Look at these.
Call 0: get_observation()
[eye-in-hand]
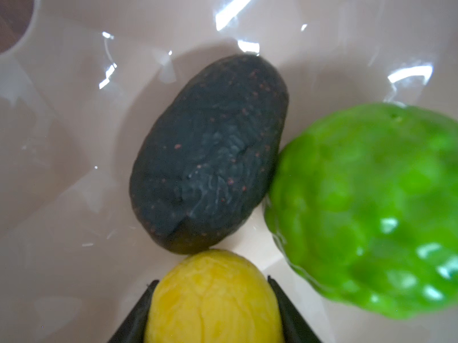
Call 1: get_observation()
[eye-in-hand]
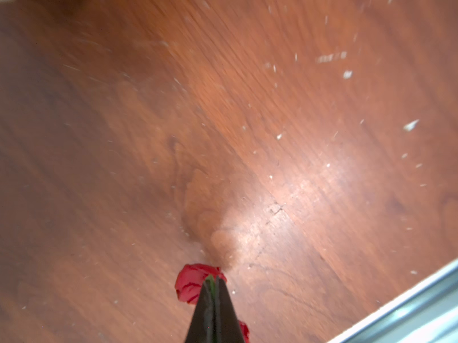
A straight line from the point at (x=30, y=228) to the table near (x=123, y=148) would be 10.8 centimetres long.
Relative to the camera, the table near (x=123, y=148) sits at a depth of 14.4 centimetres.
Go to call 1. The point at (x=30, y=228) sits 15.2 centimetres from the camera.
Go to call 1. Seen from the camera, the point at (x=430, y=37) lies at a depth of 14.0 centimetres.
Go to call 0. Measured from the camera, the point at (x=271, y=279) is 8.1 centimetres away.
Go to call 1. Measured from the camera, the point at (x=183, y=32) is 13.5 centimetres away.
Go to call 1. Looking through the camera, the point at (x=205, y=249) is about 15.7 centimetres away.
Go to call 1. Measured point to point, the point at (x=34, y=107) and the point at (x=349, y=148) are 24.0 centimetres apart.
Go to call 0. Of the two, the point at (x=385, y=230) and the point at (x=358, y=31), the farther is the point at (x=358, y=31).
